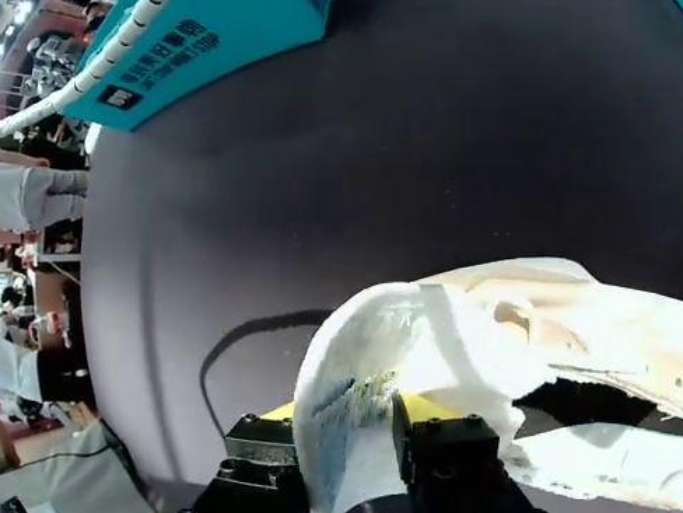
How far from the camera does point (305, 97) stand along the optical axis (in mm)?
211

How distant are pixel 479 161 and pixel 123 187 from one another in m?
0.452

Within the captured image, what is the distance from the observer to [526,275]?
0.134 m

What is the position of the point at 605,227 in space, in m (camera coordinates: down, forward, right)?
(-0.021, 0.122, 0.153)

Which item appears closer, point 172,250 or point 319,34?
point 319,34

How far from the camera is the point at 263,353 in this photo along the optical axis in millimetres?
217

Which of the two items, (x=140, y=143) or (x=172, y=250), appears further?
(x=140, y=143)

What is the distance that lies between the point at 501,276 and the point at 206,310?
9.33 inches

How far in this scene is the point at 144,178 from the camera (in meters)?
0.314

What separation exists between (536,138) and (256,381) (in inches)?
10.60

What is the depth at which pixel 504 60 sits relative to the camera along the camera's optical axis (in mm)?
148

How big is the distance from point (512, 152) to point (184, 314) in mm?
308

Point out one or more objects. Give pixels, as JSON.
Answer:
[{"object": "white tongue", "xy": [350, 404]}]

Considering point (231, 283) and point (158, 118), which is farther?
point (158, 118)

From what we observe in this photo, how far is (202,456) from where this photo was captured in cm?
26.2

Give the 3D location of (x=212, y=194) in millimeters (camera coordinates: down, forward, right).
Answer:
(-58, 249, -118)

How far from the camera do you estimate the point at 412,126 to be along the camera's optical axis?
175 millimetres

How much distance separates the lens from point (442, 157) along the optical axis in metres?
0.166
